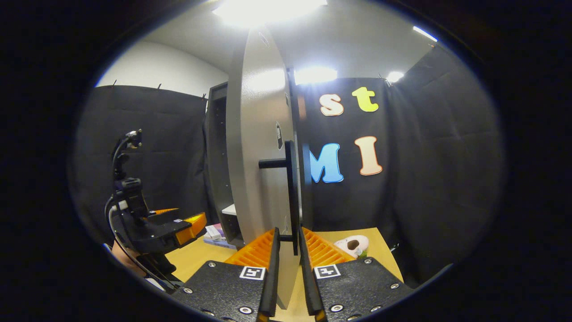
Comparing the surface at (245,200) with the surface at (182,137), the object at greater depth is the surface at (182,137).
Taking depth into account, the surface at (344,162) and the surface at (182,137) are 1293 mm apart.
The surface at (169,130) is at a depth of 829 mm.
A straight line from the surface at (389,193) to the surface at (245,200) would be 993 mm long.
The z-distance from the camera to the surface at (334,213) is 837 mm.
